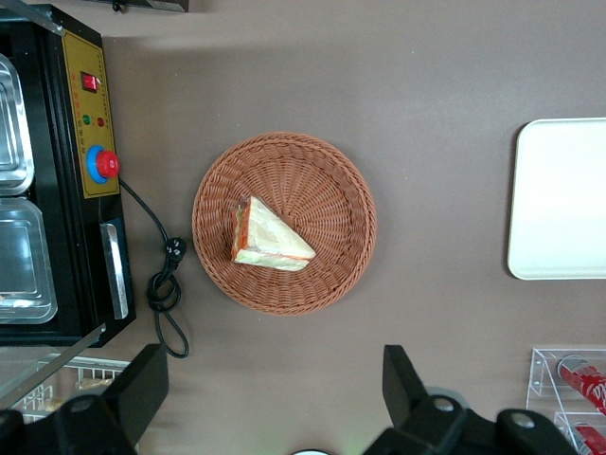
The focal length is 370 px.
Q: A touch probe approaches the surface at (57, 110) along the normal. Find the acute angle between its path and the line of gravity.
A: approx. 23°
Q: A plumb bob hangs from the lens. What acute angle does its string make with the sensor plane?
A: approx. 80°
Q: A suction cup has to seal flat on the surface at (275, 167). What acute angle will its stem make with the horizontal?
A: approx. 89°
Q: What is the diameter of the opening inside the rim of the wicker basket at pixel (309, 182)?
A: approx. 27 centimetres
